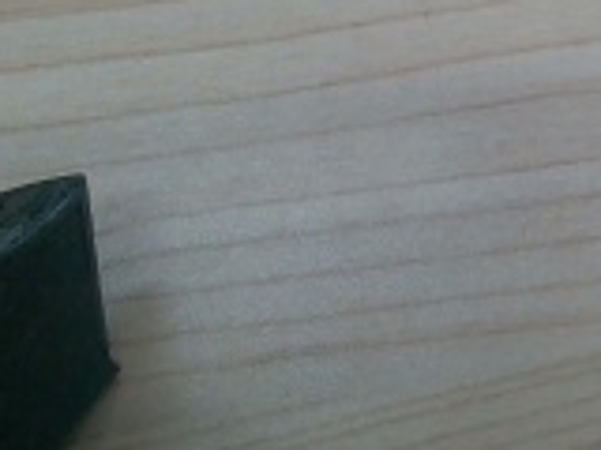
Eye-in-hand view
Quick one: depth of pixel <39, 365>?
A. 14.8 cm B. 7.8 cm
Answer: B.
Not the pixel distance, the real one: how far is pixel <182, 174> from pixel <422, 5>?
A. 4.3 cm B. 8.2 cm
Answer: A.
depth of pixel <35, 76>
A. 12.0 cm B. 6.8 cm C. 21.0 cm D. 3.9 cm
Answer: A.
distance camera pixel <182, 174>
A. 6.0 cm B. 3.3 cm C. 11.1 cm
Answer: C.
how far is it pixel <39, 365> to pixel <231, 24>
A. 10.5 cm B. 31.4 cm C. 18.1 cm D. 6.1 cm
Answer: D.
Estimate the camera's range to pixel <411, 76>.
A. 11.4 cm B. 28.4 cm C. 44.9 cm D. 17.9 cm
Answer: A.
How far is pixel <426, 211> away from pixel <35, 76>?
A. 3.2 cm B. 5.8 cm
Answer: B.
